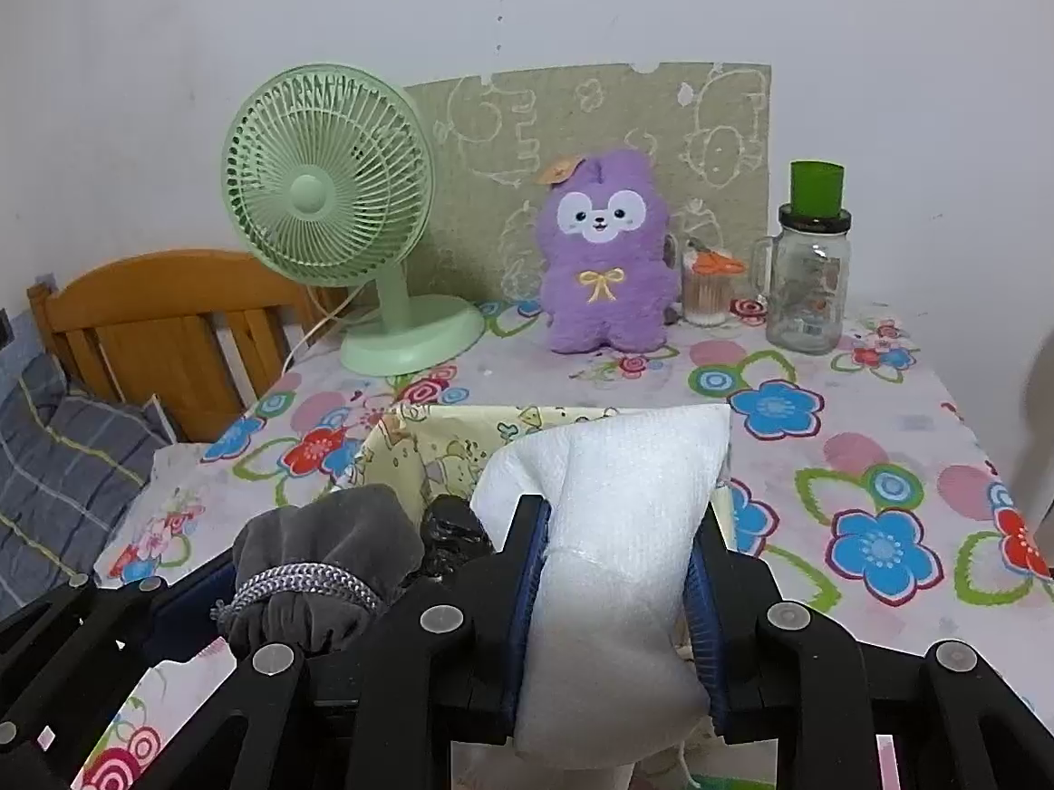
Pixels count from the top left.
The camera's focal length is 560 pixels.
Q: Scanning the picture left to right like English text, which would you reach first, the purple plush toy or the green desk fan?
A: The green desk fan.
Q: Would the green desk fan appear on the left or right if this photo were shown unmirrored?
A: Left.
